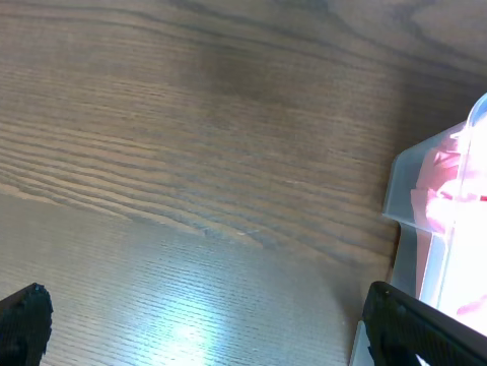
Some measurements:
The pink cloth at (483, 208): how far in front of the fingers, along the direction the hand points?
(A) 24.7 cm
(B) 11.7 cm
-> B
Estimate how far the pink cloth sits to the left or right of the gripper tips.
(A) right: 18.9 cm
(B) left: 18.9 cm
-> A
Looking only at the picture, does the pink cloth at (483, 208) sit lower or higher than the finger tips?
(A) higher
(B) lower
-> A
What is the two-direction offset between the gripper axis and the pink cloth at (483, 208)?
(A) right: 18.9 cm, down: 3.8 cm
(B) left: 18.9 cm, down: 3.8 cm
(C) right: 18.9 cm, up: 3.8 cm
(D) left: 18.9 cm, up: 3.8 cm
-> A
